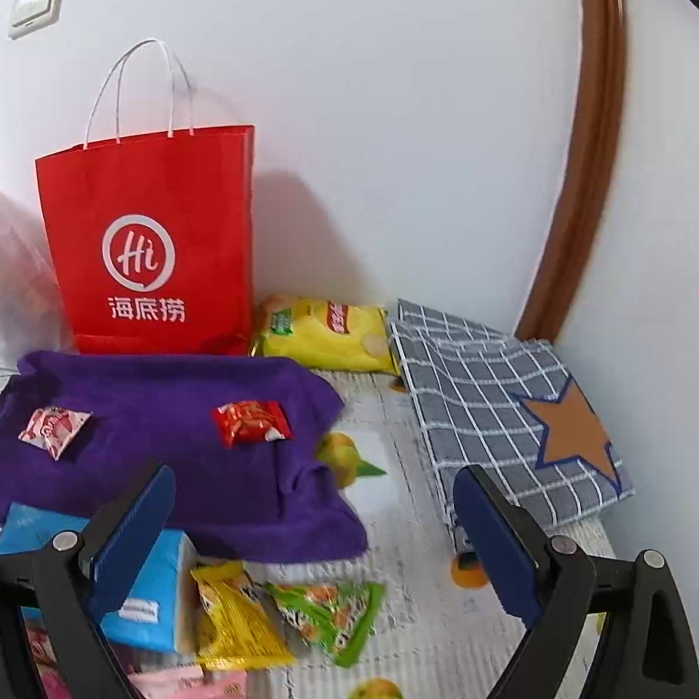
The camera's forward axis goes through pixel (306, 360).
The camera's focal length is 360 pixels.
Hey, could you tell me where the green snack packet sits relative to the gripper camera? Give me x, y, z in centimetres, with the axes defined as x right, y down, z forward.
(1.1, 16.1, 19.5)
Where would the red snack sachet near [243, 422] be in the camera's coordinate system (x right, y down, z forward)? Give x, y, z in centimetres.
(-6.7, 5.2, 33.0)
